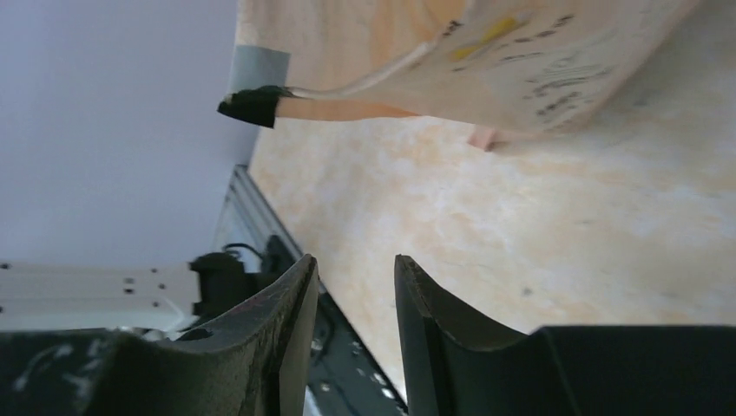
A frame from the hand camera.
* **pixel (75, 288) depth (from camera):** 12.6 in
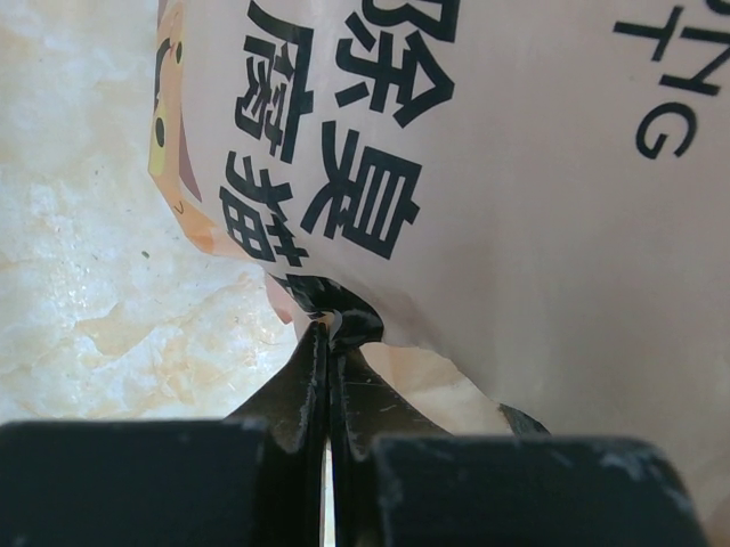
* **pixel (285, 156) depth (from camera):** 4.1 in
